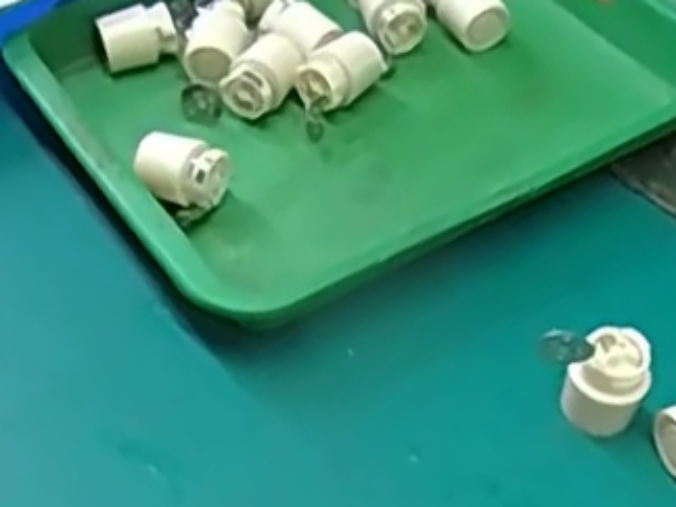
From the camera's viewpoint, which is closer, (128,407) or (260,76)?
(128,407)

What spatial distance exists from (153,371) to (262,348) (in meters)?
0.035

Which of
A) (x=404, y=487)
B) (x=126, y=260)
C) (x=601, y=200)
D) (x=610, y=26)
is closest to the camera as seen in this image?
(x=404, y=487)

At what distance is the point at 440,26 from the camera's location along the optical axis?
1.487 feet

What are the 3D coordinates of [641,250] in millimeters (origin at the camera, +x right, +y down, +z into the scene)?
(96, -1, 396)

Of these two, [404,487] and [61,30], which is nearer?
[404,487]

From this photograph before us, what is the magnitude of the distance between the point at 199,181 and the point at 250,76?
0.050 m

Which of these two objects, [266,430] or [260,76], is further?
[260,76]

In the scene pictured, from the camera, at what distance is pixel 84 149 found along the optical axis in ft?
1.233

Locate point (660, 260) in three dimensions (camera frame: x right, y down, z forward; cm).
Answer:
(10.1, 0.2, 39.2)

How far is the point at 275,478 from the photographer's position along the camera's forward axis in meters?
0.332

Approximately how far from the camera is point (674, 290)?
38.3 centimetres

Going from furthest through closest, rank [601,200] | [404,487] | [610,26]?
[610,26], [601,200], [404,487]

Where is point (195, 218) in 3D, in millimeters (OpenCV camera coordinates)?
(-46, -11, 387)

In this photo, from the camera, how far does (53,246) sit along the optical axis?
378mm

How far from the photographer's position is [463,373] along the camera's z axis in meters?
0.357

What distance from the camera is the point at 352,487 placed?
1.083 ft

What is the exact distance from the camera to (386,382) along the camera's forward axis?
0.355m

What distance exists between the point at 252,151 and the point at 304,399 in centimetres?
9.8

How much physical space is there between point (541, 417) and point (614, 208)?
94 mm

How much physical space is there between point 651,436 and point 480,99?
14.8 centimetres

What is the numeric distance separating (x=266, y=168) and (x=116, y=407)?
10.4cm

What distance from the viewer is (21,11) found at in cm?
41.3
